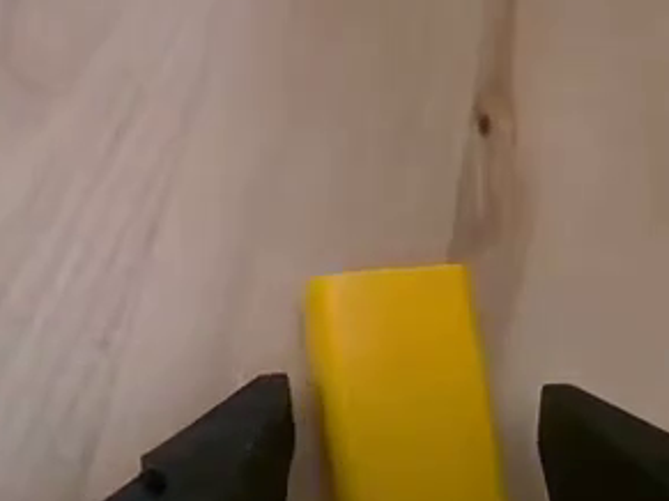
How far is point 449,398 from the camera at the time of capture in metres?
0.107

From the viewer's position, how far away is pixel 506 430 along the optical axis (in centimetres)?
12.7

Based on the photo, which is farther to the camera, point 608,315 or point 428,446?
point 608,315

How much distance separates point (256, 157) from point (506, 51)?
2.26 inches

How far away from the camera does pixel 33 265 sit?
11.7cm

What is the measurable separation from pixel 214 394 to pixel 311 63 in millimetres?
63

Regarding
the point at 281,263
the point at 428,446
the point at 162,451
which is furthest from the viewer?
the point at 281,263

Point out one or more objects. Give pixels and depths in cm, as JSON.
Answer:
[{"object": "yellow block", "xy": [398, 472], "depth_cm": 10.2}]

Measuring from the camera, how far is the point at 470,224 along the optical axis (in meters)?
0.137

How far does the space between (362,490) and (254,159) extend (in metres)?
0.060

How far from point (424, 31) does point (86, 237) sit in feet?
0.248

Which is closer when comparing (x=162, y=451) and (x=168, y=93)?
(x=162, y=451)

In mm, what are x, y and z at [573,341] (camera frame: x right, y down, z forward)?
(44, 17, 135)

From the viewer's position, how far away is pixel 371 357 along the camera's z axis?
0.107 m

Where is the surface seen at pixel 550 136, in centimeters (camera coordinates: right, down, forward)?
(4.3, -2.2, 14.7)

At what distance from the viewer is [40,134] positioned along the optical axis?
124mm

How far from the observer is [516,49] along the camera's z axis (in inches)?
5.98

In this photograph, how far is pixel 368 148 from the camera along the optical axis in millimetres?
137
